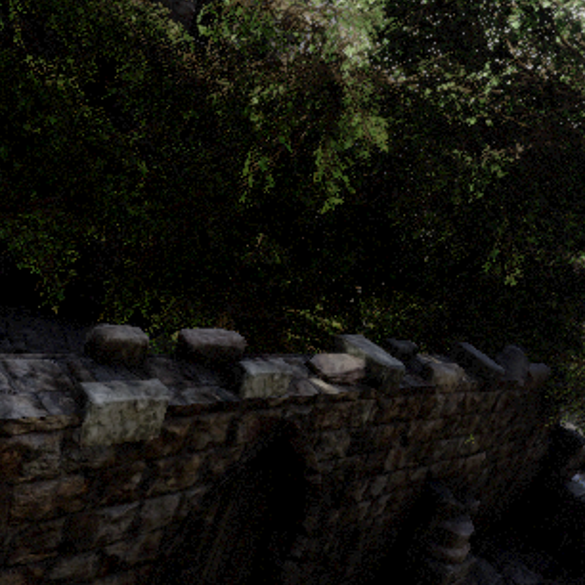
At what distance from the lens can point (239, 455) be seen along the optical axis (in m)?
5.57

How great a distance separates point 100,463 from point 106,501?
1.38 feet

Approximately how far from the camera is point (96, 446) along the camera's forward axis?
4.46 m

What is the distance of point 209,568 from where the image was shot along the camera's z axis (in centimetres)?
662

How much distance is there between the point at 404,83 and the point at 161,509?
17.8 feet

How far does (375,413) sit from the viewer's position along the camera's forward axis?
6.78 metres

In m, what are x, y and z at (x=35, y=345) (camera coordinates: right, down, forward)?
(-6.37, 1.51, 16.37)

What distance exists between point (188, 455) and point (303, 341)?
3.47 m

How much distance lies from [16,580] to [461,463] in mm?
6578

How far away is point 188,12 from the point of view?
16.4 metres

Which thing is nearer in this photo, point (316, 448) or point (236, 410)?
point (236, 410)

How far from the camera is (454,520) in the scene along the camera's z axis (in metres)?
9.05

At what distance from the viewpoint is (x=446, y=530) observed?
8.80 meters

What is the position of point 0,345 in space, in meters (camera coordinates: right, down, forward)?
(-6.72, 1.41, 15.31)

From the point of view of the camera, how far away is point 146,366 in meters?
5.11

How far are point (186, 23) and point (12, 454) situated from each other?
14474 millimetres

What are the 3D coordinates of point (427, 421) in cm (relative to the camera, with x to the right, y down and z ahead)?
(178, 172, 770)

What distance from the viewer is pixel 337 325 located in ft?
28.1

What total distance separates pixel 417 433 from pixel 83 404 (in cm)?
469
